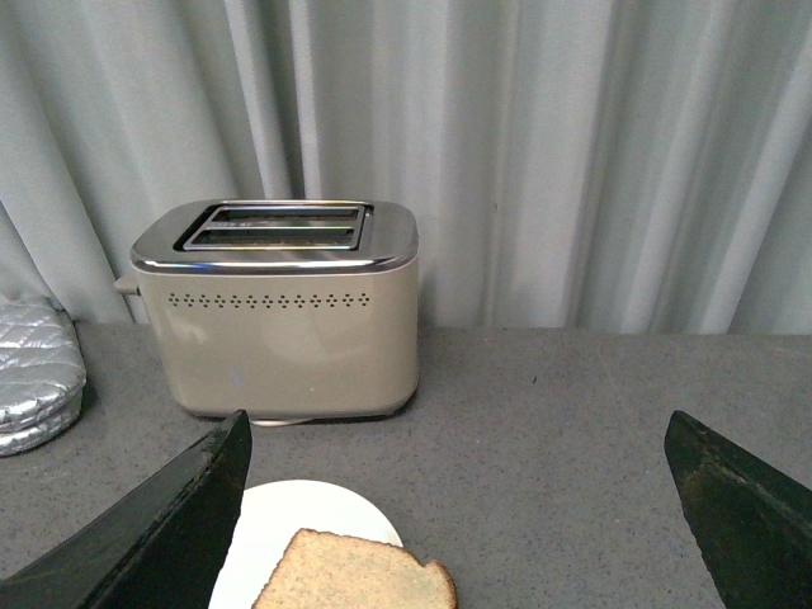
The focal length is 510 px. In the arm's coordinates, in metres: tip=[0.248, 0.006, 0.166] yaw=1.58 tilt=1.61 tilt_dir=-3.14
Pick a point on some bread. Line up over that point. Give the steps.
Bread: pixel (362, 577)
Spot straight below the gripper: below the picture
Gap right in the picture ≈ -0.045 m
Gap up in the picture ≈ 0.138 m
Picture right, in the arm's axes = (cos(yaw), sin(yaw)) = (cos(1.58), sin(1.58)) = (-0.009, 1.000)
Picture up, in the arm's axes = (-sin(yaw), cos(yaw)) = (-1.000, -0.009)
Move = gap right × picture right + gap up × picture up = -0.045 × (-0.009, 1.000) + 0.138 × (-1.000, -0.009) = (-0.138, -0.046) m
Target = tip + move = (0.248, 0.006) + (-0.138, -0.046) = (0.110, -0.040) m
Distance to move = √((-0.138)² + (-0.046)²) = 0.145 m
Lined up to begin with (within 0.02 m)? 0.145 ≥ 0.02, so no
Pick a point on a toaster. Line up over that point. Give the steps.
Toaster: pixel (278, 319)
Spot straight below the gripper: below the picture
Gap right in the picture ≈ -0.120 m
Gap up in the picture ≈ 0.297 m
Picture right, in the arm's axes = (cos(yaw), sin(yaw)) = (cos(1.58), sin(1.58)) = (-0.009, 1.000)
Picture up, in the arm's axes = (-sin(yaw), cos(yaw)) = (-1.000, -0.009)
Move = gap right × picture right + gap up × picture up = -0.120 × (-0.009, 1.000) + 0.297 × (-1.000, -0.009) = (-0.296, -0.123) m
Target = tip + move = (0.248, 0.006) + (-0.296, -0.123) = (-0.048, -0.117) m
Distance to move = √((-0.296)² + (-0.123)²) = 0.321 m
Lined up to begin with (within 0.02 m)? 0.321 ≥ 0.02, so no
